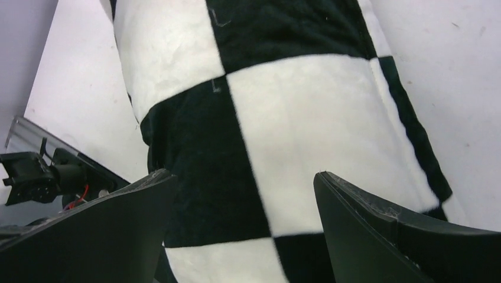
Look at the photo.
How far is it, along the gripper's heading, from the fingertips to the checkered fabric near (270, 101)?
=> 0.101 metres from the fingertips.
To grab the checkered fabric near (270, 101), do I steer left or right?
=> Right for the checkered fabric near (270, 101).
